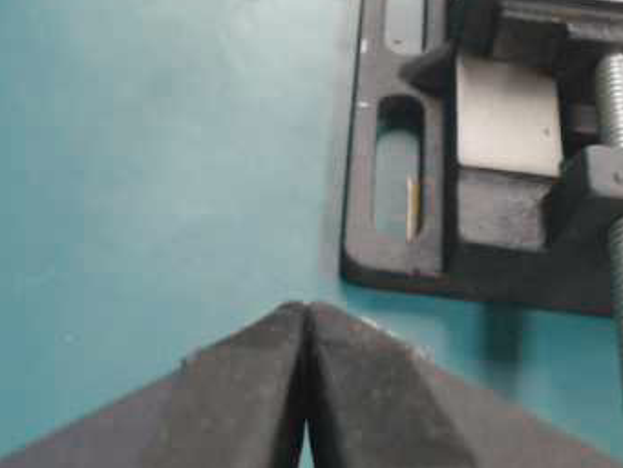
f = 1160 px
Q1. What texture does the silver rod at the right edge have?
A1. Ridged screw threads

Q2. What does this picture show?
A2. A black metal device that looks like a small vise, with a threaded rod, sits on a blue-green surface with two dark gripper fingers in front.

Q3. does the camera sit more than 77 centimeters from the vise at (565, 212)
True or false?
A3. false

